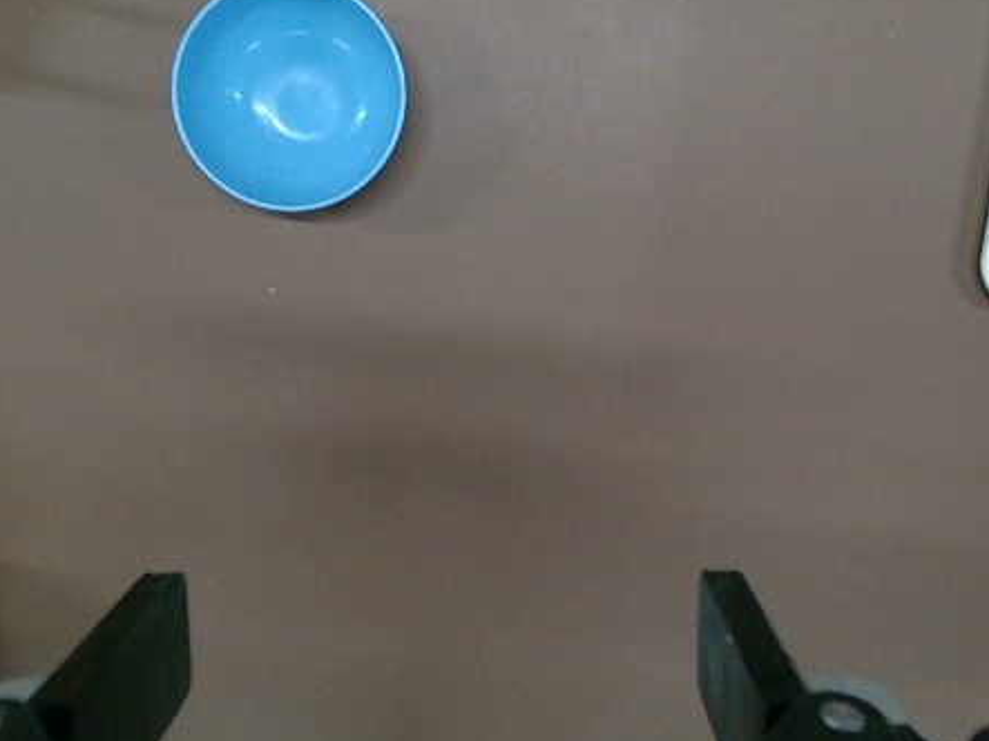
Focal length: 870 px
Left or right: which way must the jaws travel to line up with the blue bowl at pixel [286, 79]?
Left.

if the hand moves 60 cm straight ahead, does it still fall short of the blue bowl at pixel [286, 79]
No.

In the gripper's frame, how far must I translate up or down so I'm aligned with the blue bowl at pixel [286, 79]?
Up: 14.2 cm.

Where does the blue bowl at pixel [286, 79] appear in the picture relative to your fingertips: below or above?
Above.

